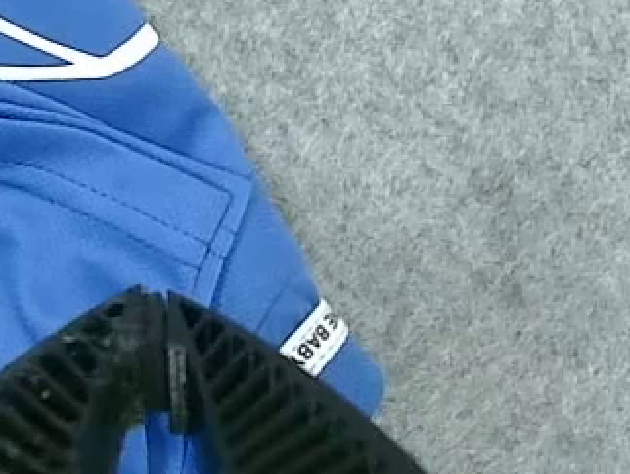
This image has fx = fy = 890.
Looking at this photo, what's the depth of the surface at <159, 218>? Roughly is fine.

208 millimetres.

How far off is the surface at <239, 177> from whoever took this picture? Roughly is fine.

218 millimetres.

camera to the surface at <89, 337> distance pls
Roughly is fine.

118 millimetres.

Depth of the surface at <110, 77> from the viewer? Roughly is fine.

206 millimetres.

